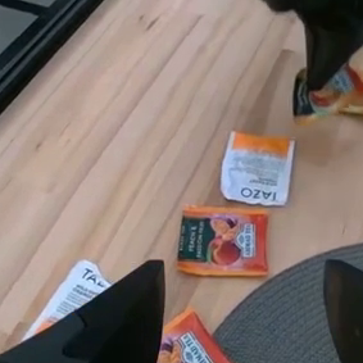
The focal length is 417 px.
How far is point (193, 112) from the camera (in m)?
0.44
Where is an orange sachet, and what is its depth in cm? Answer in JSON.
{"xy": [225, 242], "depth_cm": 35.6}
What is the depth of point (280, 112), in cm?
43.6
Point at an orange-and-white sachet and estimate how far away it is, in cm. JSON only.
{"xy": [257, 171], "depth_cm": 39.2}
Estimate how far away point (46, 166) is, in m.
0.41
